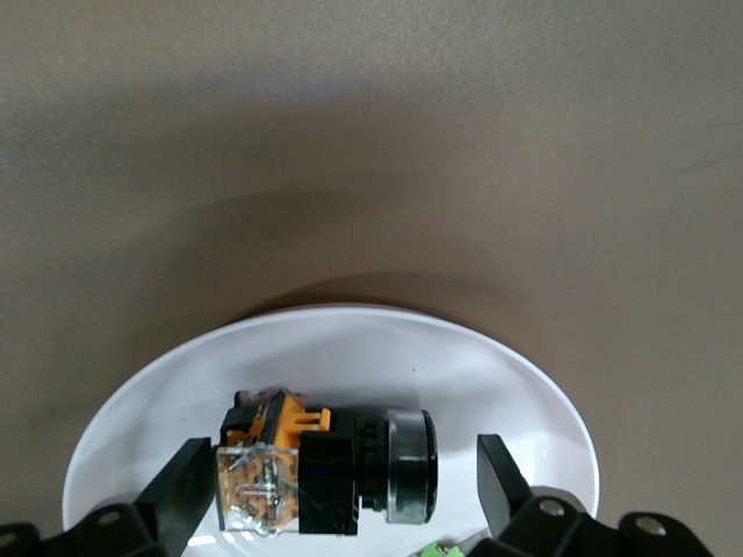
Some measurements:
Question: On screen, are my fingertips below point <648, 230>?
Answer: yes

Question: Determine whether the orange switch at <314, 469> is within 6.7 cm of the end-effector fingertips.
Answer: yes

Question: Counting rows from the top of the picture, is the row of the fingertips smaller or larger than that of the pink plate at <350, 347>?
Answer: larger

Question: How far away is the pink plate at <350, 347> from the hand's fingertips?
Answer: 0.043 m

